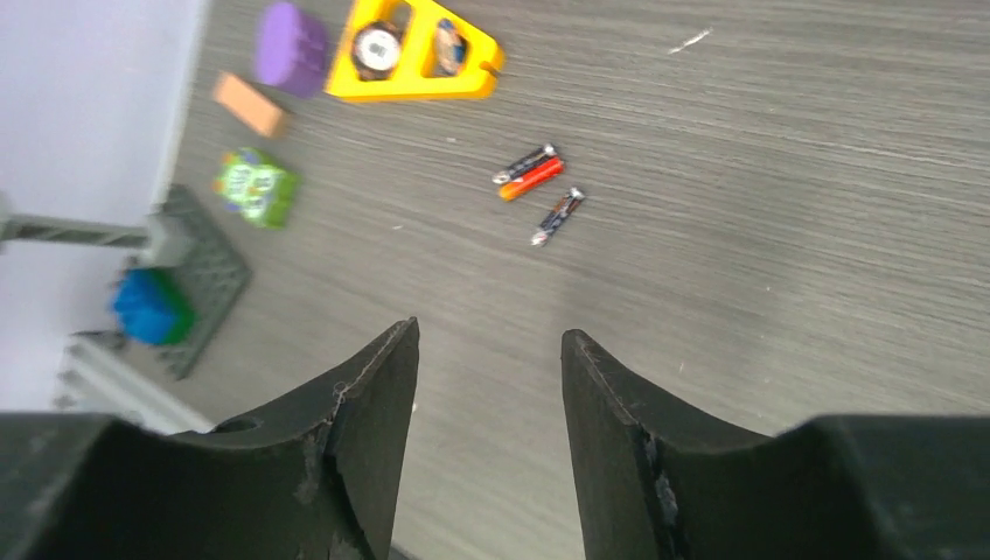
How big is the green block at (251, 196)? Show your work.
True size ~ 5.3 cm
Edges: (241, 217), (271, 158)
Apparent size = sqrt((271 - 241)**2 + (217 - 158)**2) = 66 px
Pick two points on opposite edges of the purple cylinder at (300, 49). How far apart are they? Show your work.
True size ~ 5.3 cm
Edges: (257, 41), (328, 55)
Apparent size = sqrt((328 - 257)**2 + (55 - 41)**2) = 72 px
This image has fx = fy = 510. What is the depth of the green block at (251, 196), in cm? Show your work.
Distance from the camera = focal length * true size / apparent size = 510 * 5.3 / 66 = 41.0 cm
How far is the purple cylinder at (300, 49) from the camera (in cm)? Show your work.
Distance from the camera = focal length * true size / apparent size = 510 * 5.3 / 72 = 37.5 cm
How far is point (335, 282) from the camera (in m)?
0.387
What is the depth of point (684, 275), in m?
0.286
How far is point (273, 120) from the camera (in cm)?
40.0
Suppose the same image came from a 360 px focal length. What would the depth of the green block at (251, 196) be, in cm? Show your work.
Distance from the camera = focal length * true size / apparent size = 360 * 5.3 / 66 = 28.9 cm
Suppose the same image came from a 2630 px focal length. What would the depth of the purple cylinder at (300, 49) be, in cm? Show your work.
Distance from the camera = focal length * true size / apparent size = 2630 * 5.3 / 72 = 193.6 cm
